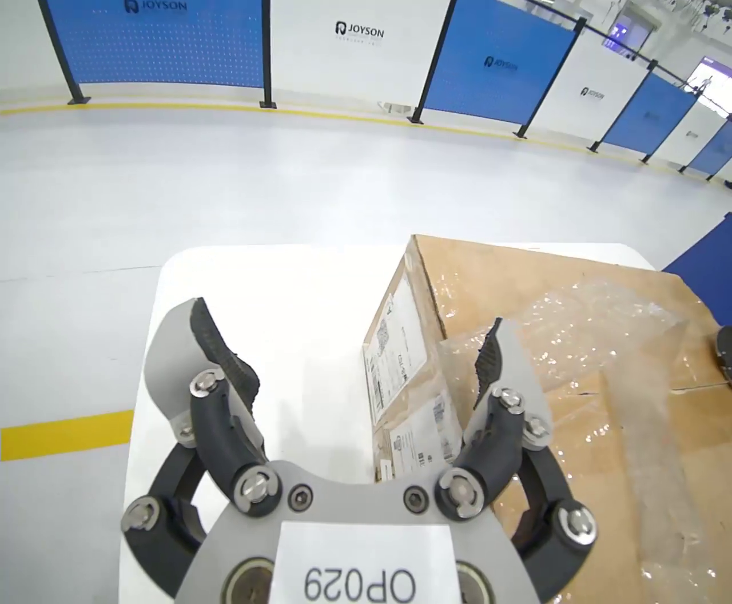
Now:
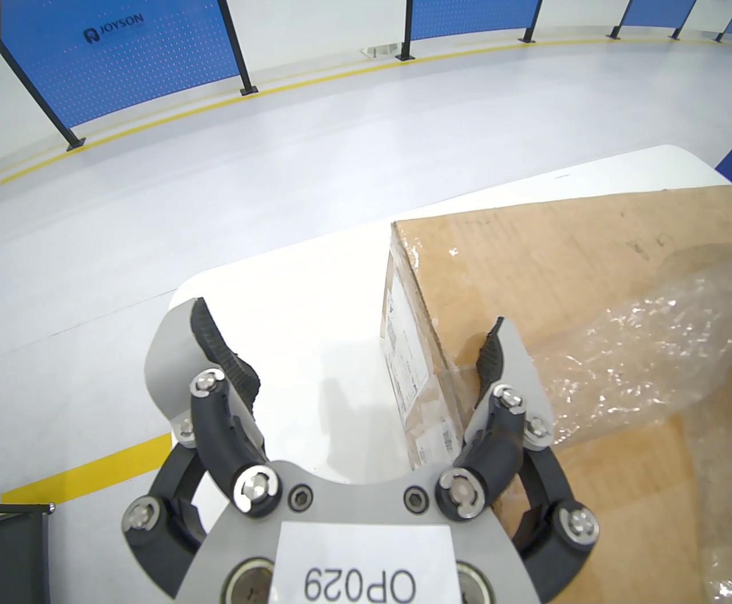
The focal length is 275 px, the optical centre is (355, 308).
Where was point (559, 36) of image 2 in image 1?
[547, 139]
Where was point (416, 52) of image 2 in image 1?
[425, 119]
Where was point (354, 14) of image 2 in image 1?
[380, 69]
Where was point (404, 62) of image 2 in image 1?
[414, 124]
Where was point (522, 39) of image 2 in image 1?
[516, 133]
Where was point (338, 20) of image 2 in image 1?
[365, 71]
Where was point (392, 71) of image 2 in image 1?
[402, 128]
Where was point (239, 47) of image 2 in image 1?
[270, 64]
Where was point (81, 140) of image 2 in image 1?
[86, 99]
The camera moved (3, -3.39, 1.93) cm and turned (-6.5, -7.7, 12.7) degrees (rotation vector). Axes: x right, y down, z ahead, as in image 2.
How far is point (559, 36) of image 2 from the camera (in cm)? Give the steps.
Match in image 1: (547, 139)
Lens distortion: too large to triangulate
Estimated depth ≈ 251.7 cm
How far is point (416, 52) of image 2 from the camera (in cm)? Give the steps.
Match in image 1: (425, 119)
Lens distortion: too large to triangulate
Estimated depth ≈ 233.4 cm
